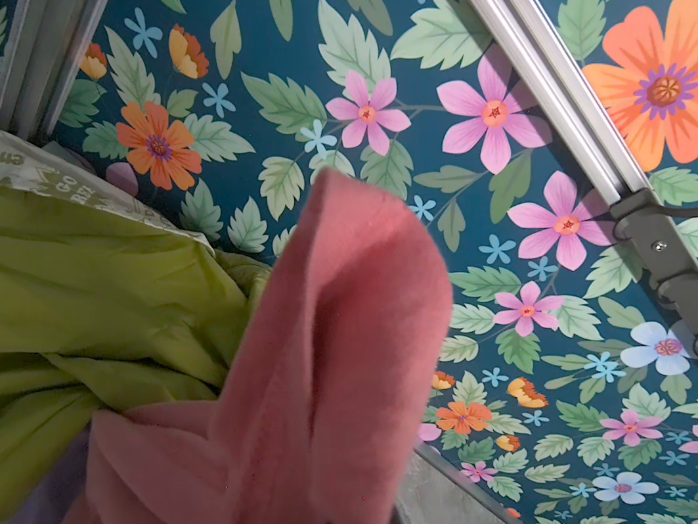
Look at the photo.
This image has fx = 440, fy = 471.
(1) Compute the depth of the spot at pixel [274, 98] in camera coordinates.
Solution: about 39.5 cm
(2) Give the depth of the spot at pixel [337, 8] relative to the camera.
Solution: about 33.6 cm
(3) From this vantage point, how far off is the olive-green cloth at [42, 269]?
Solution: about 33.2 cm
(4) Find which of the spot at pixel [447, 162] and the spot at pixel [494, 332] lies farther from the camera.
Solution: the spot at pixel [494, 332]
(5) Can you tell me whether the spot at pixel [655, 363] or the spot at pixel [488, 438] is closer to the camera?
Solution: the spot at pixel [655, 363]
